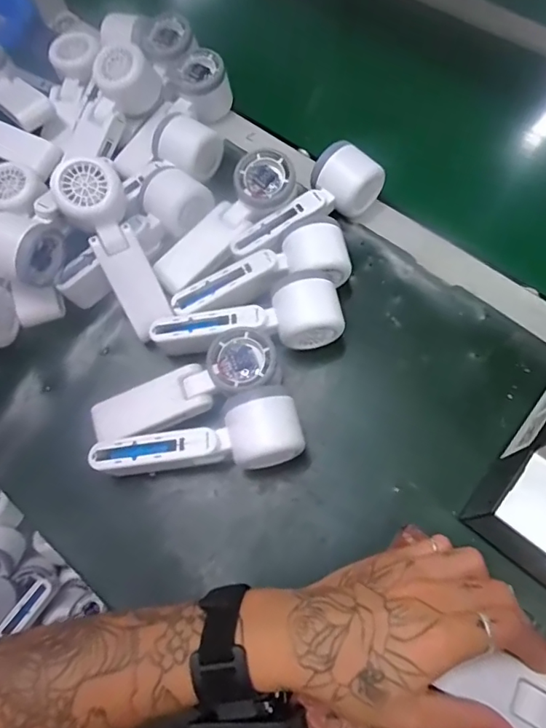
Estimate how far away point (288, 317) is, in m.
0.415
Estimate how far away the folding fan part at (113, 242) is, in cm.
44.9
